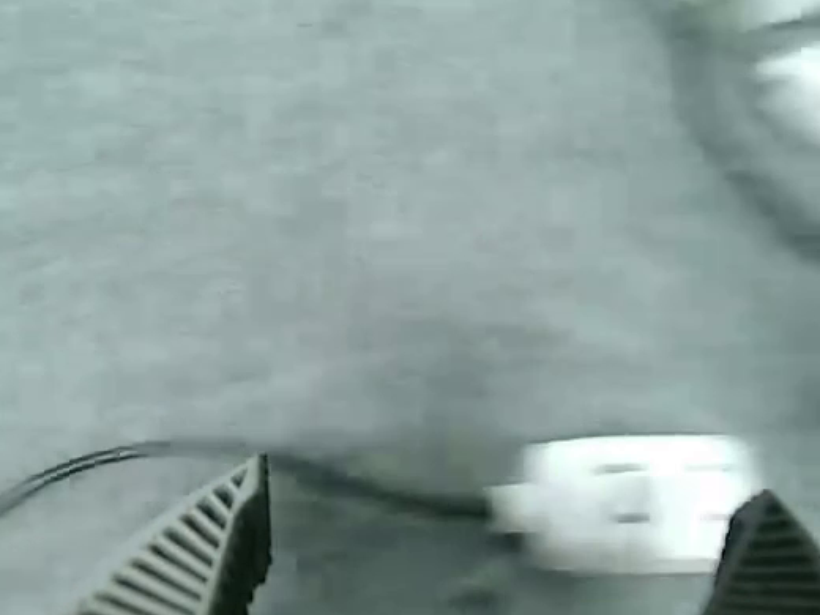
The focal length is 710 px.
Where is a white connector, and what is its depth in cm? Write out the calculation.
Location: (601, 503)
Opposite edges: (624, 437), (624, 573)
Size in the image = 573 - 437 = 136 px
True size ≈ 3.1 cm
Depth = focal length * true size / size in the image = 710 * 3.1 / 136 = 16.2 cm
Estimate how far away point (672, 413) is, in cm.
19.6
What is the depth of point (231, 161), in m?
0.225
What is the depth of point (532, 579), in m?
0.170
